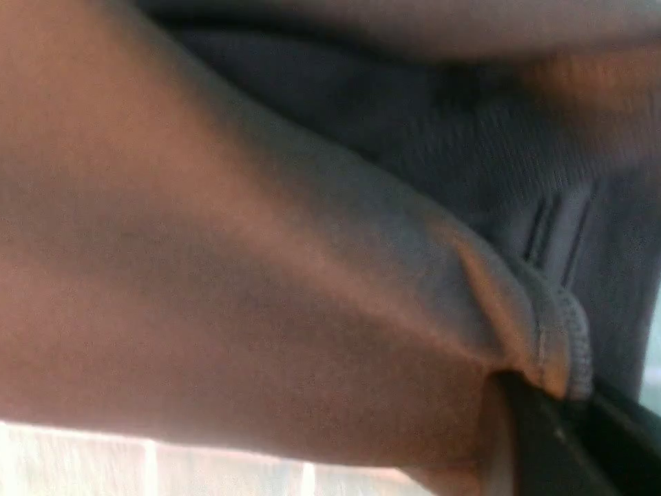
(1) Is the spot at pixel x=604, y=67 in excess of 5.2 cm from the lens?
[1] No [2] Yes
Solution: [2] Yes
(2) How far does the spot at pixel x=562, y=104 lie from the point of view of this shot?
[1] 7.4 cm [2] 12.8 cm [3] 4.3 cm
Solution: [2] 12.8 cm
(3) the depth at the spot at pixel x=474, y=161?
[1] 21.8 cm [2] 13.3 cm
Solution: [2] 13.3 cm
